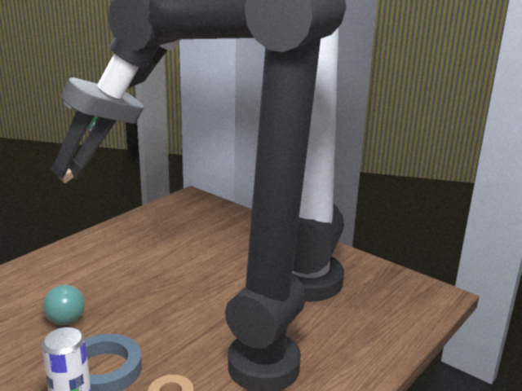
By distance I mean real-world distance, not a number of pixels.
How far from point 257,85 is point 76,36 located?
242.9 cm

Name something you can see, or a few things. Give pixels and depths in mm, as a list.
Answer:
- ball (64, 305): 986 mm

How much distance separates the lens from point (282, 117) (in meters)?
0.73

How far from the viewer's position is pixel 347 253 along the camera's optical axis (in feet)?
4.15

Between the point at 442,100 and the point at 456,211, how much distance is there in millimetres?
692

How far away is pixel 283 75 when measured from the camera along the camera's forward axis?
2.312 ft

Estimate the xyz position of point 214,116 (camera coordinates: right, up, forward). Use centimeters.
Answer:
(-14.8, 25.1, 192.9)

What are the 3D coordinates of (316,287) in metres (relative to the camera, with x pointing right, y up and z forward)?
(0.100, -0.164, 1.089)

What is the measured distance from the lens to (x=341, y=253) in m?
1.26

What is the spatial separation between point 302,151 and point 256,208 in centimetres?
10.0

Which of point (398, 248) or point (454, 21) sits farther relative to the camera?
point (454, 21)

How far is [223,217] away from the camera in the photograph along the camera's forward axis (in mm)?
1403

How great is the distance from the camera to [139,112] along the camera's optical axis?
1.01 metres

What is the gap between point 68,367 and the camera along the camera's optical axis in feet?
2.53

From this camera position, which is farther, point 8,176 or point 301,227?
point 8,176

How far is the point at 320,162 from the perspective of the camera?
1021mm

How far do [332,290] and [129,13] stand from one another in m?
0.58

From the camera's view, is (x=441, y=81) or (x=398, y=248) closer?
(x=398, y=248)
